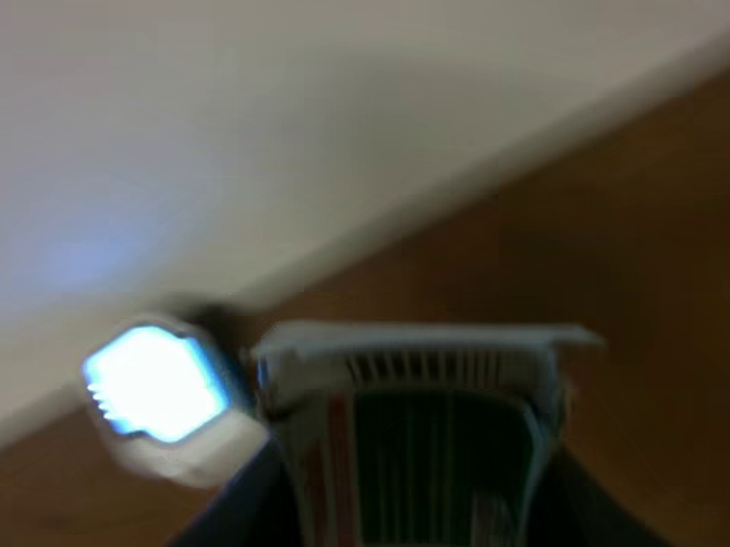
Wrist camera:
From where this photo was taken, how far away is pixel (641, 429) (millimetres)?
360 millimeters
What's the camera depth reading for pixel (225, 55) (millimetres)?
297 millimeters
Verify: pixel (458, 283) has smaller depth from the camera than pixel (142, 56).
no
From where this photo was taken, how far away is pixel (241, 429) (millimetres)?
407 millimeters
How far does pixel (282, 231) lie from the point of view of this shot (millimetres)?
435 millimeters
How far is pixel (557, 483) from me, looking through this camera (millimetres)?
65 millimeters
